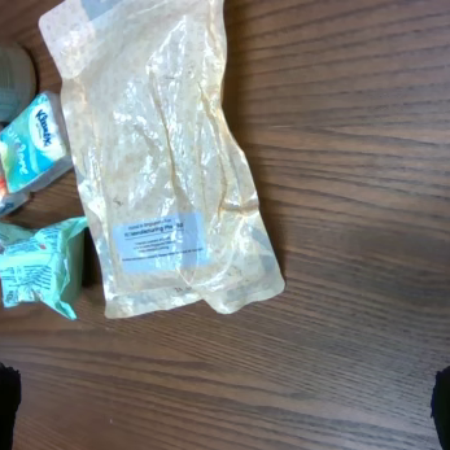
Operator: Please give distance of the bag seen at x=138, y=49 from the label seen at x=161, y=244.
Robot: approx 11.9 cm
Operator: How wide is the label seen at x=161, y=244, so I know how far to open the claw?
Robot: About 3.2 cm.
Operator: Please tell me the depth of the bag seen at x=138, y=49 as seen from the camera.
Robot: The bag seen at x=138, y=49 sits about 25.4 cm away.
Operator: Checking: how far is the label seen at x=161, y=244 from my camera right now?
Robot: 26.2 cm, roughly.
